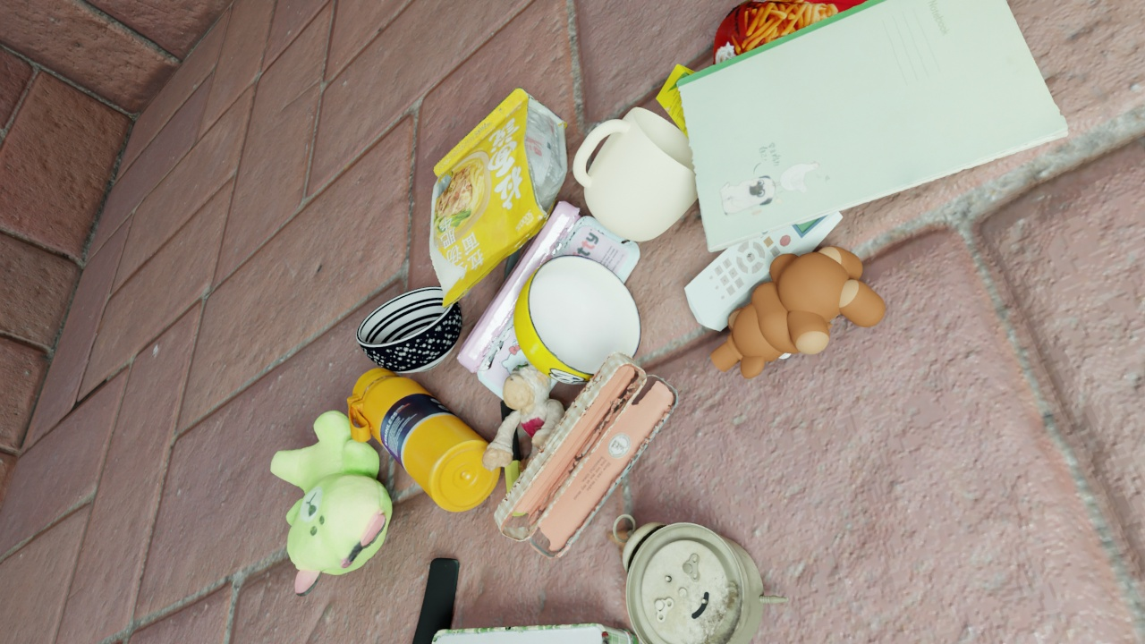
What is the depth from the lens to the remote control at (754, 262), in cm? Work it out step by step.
Opposite edges: (704, 327), (837, 212)
Real size parallel to the image plane ≈ 14.4 cm
Apparent size = √((837 − 704)² + (327 − 212)²) = 176 px
Focal length ≈ 820 px
Depth = focal length × real size ÷ apparent size = 820 × 14.4 ÷ 176 = 67.1 cm
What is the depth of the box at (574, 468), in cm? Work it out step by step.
Opposite edges: (644, 370), (515, 540)
Real size parallel to the image plane ≈ 17.9 cm
Apparent size = √((644 − 515)² + (540 − 370)²) = 213 px
Depth = focal length × real size ÷ apparent size = 820 × 17.9 ÷ 213 = 68.9 cm
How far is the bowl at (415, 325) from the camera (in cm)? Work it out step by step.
Opposite edges: (357, 329), (462, 329)
Real size parallel to the image plane ≈ 12.1 cm
Apparent size = 462 − 357 = 105 px
Depth = focal length × real size ÷ apparent size = 820 × 12.1 ÷ 105 = 94.5 cm
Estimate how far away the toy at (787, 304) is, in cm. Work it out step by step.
Opposite edges: (714, 366), (870, 286)
Real size parallel to the image plane ≈ 13.2 cm
Apparent size = √((870 − 714)² + (366 − 286)²) = 175 px
Depth = focal length × real size ÷ apparent size = 820 × 13.2 ÷ 175 = 61.9 cm
